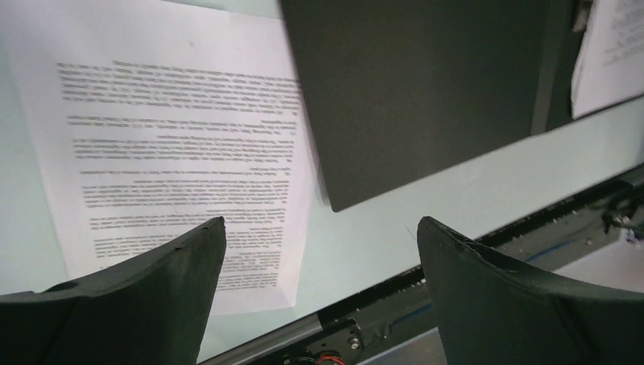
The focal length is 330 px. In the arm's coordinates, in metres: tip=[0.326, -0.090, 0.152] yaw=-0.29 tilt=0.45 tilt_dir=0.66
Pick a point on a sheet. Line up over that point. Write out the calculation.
Sheet: at (167, 144)
Going straight down, the gripper lands at: (275, 125)
Gap right in the image: about -0.085 m
Gap up in the image: about -0.006 m
Image right, in the arm's axes = (cos(yaw), sin(yaw)) = (cos(-0.29), sin(-0.29)) = (0.958, -0.286)
Image up, in the arm's axes = (-sin(yaw), cos(yaw)) = (0.286, 0.958)
Move = gap right * image right + gap up * image up = -0.085 * (0.958, -0.286) + (-0.006) * (0.286, 0.958) = (-0.083, 0.019) m
Target = tip + move = (0.326, -0.090) + (-0.083, 0.019) = (0.243, -0.071) m
Distance to move = sqrt((-0.083)^2 + 0.019^2) = 0.085 m
Lined up to begin with (within 0.02 m)? 0.085 >= 0.02, so no
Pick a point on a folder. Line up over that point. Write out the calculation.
Folder: at (410, 84)
Going straight down, the gripper lands at: (275, 125)
Gap right in the image: about 0.118 m
Gap up in the image: about 0.027 m
Image right, in the arm's axes = (cos(yaw), sin(yaw)) = (cos(-0.29), sin(-0.29)) = (0.958, -0.286)
Image up, in the arm's axes = (-sin(yaw), cos(yaw)) = (0.286, 0.958)
Move = gap right * image right + gap up * image up = 0.118 * (0.958, -0.286) + 0.027 * (0.286, 0.958) = (0.121, -0.008) m
Target = tip + move = (0.326, -0.090) + (0.121, -0.008) = (0.447, -0.098) m
Distance to move = sqrt(0.121^2 + (-0.008)^2) = 0.121 m
Lined up to begin with (within 0.02 m)? 0.121 >= 0.02, so no
